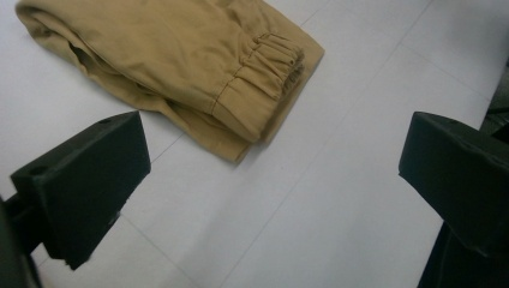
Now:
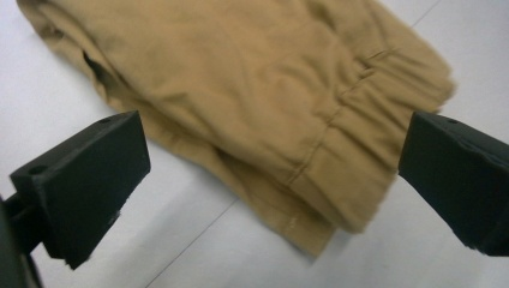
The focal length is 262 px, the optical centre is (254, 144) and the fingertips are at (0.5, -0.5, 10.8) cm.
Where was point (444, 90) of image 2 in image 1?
[294, 50]
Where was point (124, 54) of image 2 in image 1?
[99, 41]
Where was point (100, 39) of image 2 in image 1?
[81, 32]
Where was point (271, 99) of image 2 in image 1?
[199, 64]
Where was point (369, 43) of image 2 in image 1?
[258, 30]
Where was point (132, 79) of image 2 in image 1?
[106, 56]
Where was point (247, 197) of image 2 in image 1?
[189, 129]
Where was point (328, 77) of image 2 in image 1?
[234, 51]
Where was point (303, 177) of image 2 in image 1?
[218, 104]
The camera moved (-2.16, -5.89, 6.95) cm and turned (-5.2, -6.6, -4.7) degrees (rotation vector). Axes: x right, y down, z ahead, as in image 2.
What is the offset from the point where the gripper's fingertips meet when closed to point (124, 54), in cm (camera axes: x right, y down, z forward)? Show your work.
Same point in image 1: (99, 41)
Lens distortion: small
Without the rotation = (99, 41) rotated by (5.2, 6.6, 4.7) degrees = (141, 8)
Parallax in y = 8 - 54 = -46 px
Pixels from centre = 8 - 144 = -136 px
Depth = (focal length * move down - pixels from centre * move ahead) / parallax = (262 * (-5.89) - (-136) * 6.95) / (-46) = (-1543.18 - (-945.2)) / (-46) = -597.98 / (-46) = 13.0 cm
Right of the camera = (x - centre x) * depth / focal length = (124 - 254) * 13.0 / 262 = -6.5 cm
Down from the camera = (y - centre y) * depth / focal length = (54 - 144) * 13.0 / 262 = -4.5 cm
Offset = (right, down, depth) - fingertips = (-6.5, -4.5, 13.0) - (0.5, -0.5, 10.8) = (-7.0, -4.0, 2.2) cm
Between the fingers? no
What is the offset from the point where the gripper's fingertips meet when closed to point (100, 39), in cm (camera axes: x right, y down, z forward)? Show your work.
Same point in image 1: (81, 32)
Lens distortion: small
Without the rotation = (81, 32) rotated by (5.2, 6.6, 4.7) degrees = (125, -1)
Parallax in y = -1 - 39 = -40 px
Pixels from centre = -1 - 144 = -145 px
Depth = (focal length * move down - pixels from centre * move ahead) / parallax = (262 * (-5.89) - (-145) * 6.95) / (-40) = (-1543.18 - (-1007.75)) / (-40) = -535.43 / (-40) = 13.4 cm
Right of the camera: about -8.0 cm
Down from the camera: about -5.5 cm
Offset = (right, down, depth) - fingertips = (-8.0, -5.5, 13.4) - (0.5, -0.5, 10.8) = (-8.5, -5.0, 2.6) cm
Between the fingers? no
